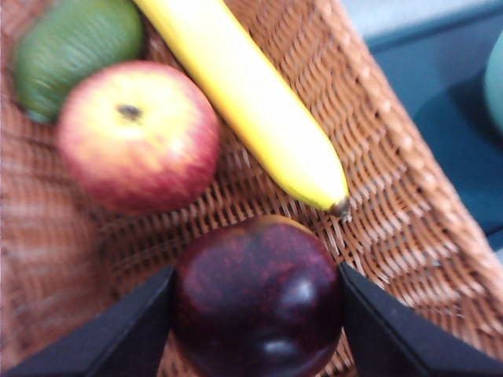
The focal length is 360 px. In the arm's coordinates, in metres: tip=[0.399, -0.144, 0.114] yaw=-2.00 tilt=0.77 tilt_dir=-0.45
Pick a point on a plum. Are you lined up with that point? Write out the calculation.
Plum: at (258, 294)
Where the gripper would land if lowered straight down: (260, 274)
Gap right in the picture ≈ 0.000 m
Gap up in the picture ≈ -0.009 m
Picture right, in the arm's axes = (cos(yaw), sin(yaw)) = (cos(-2.00), sin(-2.00)) = (-0.416, -0.909)
Picture up, in the arm's axes = (-sin(yaw), cos(yaw)) = (0.909, -0.416)
Move = gap right × picture right + gap up × picture up = 0.000 × (-0.416, -0.909) + (-0.009) × (0.909, -0.416) = (-0.008, 0.004) m
Goal = tip + move = (0.399, -0.144) + (-0.008, 0.004) = (0.391, -0.140) m
Distance to move = √((-0.008)² + 0.004²) = 0.009 m
Lined up (within 0.02 m)? 0.009 < 0.02, so yes
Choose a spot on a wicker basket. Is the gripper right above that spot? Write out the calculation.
Wicker basket: at (393, 197)
Where the gripper would land if lowered straight down: (260, 274)
Gap right in the picture ≈ 0.066 m
Gap up in the picture ≈ 0.042 m
Picture right, in the arm's axes = (cos(yaw), sin(yaw)) = (cos(-2.00), sin(-2.00)) = (-0.416, -0.909)
Picture up, in the arm's axes = (-sin(yaw), cos(yaw)) = (0.909, -0.416)
Move = gap right × picture right + gap up × picture up = 0.066 × (-0.416, -0.909) + 0.042 × (0.909, -0.416) = (0.011, -0.077) m
Goal = tip + move = (0.399, -0.144) + (0.011, -0.077) = (0.410, -0.221) m
Distance to move = √(0.011² + (-0.077)²) = 0.078 m
Lined up (within 0.02 m)? 0.078 ≥ 0.02, so no
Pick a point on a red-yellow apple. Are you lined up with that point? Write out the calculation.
Red-yellow apple: at (137, 133)
Where the gripper would land if lowered straight down: (260, 274)
Gap right in the picture ≈ -0.048 m
Gap up in the picture ≈ 0.056 m
Picture right, in the arm's axes = (cos(yaw), sin(yaw)) = (cos(-2.00), sin(-2.00)) = (-0.416, -0.909)
Picture up, in the arm's axes = (-sin(yaw), cos(yaw)) = (0.909, -0.416)
Move = gap right × picture right + gap up × picture up = -0.048 × (-0.416, -0.909) + 0.056 × (0.909, -0.416) = (0.071, 0.020) m
Goal = tip + move = (0.399, -0.144) + (0.071, 0.020) = (0.470, -0.124) m
Distance to move = √(0.071² + 0.020²) = 0.074 m
Lined up (within 0.02 m)? 0.074 ≥ 0.02, so no
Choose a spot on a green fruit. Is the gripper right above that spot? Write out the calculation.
Green fruit: at (75, 43)
Where the gripper would land if lowered straight down: (260, 274)
Gap right in the picture ≈ -0.088 m
Gap up in the picture ≈ 0.114 m
Picture right, in the arm's axes = (cos(yaw), sin(yaw)) = (cos(-2.00), sin(-2.00)) = (-0.416, -0.909)
Picture up, in the arm's axes = (-sin(yaw), cos(yaw)) = (0.909, -0.416)
Move = gap right × picture right + gap up × picture up = -0.088 × (-0.416, -0.909) + 0.114 × (0.909, -0.416) = (0.140, 0.033) m
Goal = tip + move = (0.399, -0.144) + (0.140, 0.033) = (0.539, -0.111) m
Distance to move = √(0.140² + 0.033²) = 0.144 m
Lined up (within 0.02 m)? 0.144 ≥ 0.02, so no
